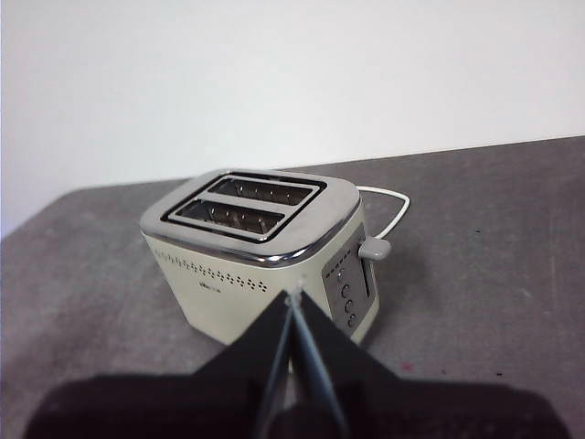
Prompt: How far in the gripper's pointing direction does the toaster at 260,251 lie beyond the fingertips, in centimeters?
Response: about 22.1 cm

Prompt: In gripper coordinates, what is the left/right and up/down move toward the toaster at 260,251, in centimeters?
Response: left: 3.5 cm, down: 9.1 cm

